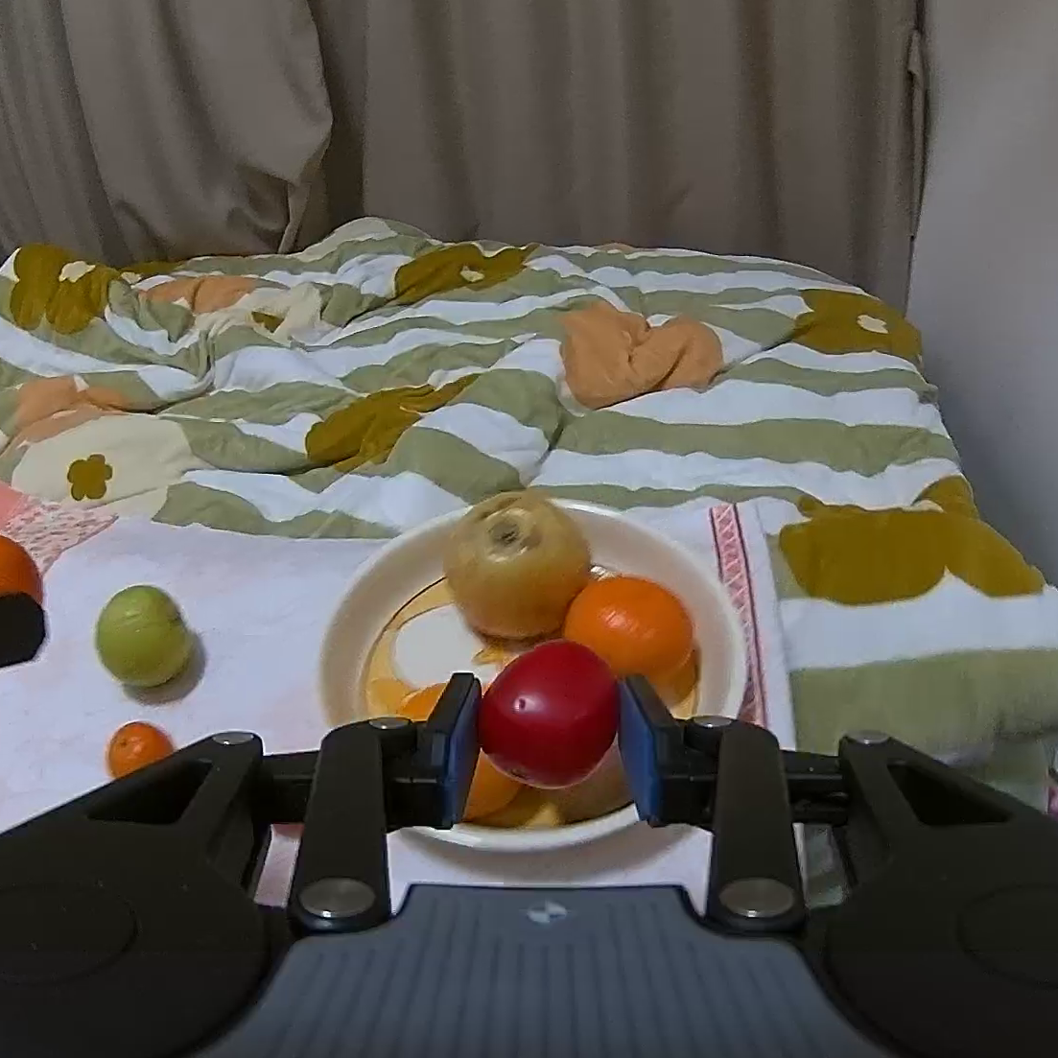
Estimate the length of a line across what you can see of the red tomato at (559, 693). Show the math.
Physical size ≈ 2.9 cm
Edges: (518, 778), (583, 646)
Apparent size = √((583 - 518)² + (778 - 646)²) = 147 px
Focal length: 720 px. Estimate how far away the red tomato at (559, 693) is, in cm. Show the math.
Depth = focal length × physical size / apparent size = 720 × 2.9 / 147 = 14.2 cm
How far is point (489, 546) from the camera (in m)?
0.333
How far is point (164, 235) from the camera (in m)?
1.285
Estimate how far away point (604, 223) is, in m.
1.339
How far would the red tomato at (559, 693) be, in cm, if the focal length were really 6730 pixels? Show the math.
Depth = focal length × physical size / apparent size = 6730 × 2.9 / 147 = 132.8 cm
